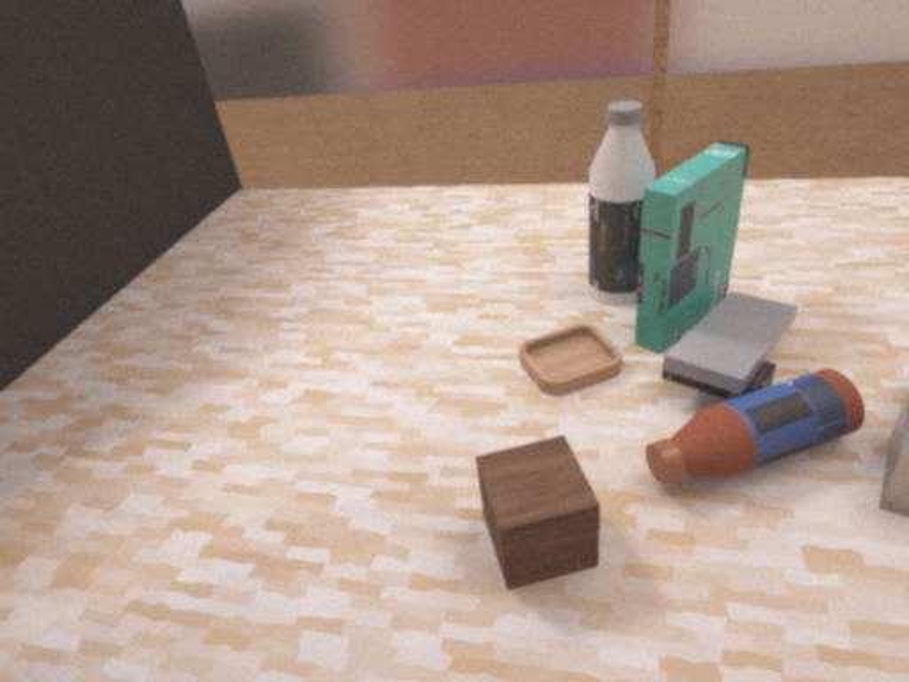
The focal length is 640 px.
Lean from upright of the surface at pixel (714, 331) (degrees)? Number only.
79
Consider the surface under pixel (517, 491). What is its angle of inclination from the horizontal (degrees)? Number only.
0
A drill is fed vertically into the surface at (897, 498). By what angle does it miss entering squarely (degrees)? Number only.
90
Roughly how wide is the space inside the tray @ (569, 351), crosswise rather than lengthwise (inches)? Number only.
2.3
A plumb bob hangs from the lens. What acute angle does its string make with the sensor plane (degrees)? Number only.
36
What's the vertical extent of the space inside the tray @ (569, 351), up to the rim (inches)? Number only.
0.4
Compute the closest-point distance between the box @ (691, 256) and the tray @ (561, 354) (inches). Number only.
1.1
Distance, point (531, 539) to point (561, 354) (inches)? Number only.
9.4
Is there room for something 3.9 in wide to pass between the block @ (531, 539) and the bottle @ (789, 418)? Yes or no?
No.
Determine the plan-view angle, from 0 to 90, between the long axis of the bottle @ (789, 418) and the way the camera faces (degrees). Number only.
76
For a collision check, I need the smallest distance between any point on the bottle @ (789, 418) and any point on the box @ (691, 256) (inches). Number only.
4.1
